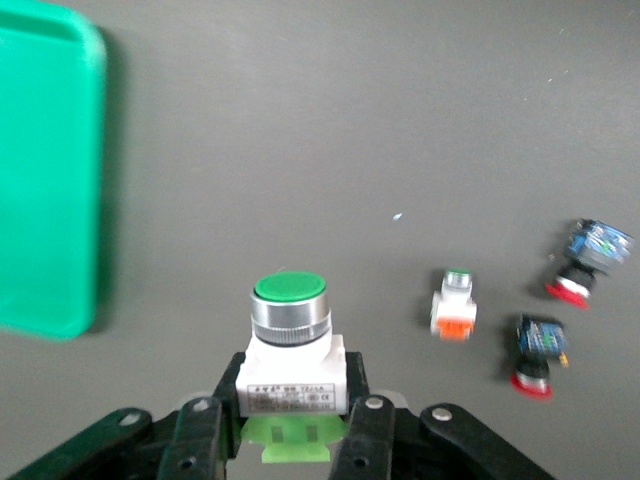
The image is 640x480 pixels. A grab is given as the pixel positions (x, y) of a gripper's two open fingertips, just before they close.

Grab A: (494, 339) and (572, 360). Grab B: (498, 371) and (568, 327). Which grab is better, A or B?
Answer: A

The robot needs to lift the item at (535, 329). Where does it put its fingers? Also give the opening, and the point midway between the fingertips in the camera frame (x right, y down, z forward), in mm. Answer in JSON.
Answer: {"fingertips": [[503, 348], [566, 352]], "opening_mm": 62, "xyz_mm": [214, 107, 388]}

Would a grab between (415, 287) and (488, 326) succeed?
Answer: Yes

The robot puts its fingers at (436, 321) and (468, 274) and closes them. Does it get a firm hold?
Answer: No

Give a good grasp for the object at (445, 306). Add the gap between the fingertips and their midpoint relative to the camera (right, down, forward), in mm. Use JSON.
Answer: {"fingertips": [[422, 295], [481, 301]], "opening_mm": 58, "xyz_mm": [128, 54, 384]}

